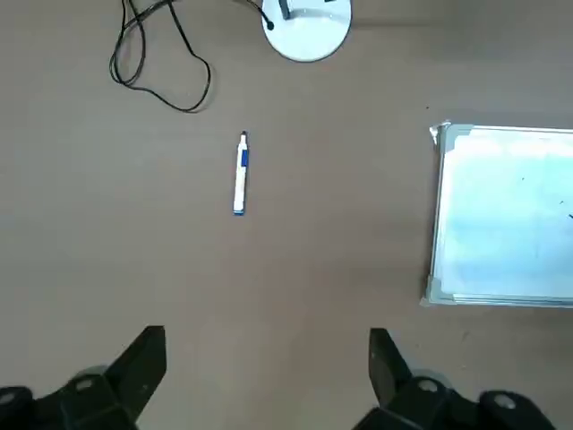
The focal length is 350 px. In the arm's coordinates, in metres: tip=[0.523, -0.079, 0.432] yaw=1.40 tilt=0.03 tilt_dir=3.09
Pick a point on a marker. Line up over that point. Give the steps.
Marker: at (242, 150)
Where the gripper would land: (288, 224)
Offset right in the picture ≈ -0.073 m
Offset up in the picture ≈ 0.121 m
Picture right, in the arm's axes = (cos(yaw), sin(yaw)) = (cos(1.40), sin(1.40)) = (0.170, 0.985)
Picture up, in the arm's axes = (-sin(yaw), cos(yaw)) = (-0.985, 0.170)
Move = offset right × picture right + offset up × picture up = -0.073 × (0.170, 0.985) + 0.121 × (-0.985, 0.170) = (-0.132, -0.051) m
New position = tip + move = (0.523, -0.079) + (-0.132, -0.051) = (0.391, -0.130) m
Distance to move = √((-0.132)² + (-0.051)²) = 0.142 m
Lined up before the move (within 0.02 m)? 0.142 ≥ 0.02, so no
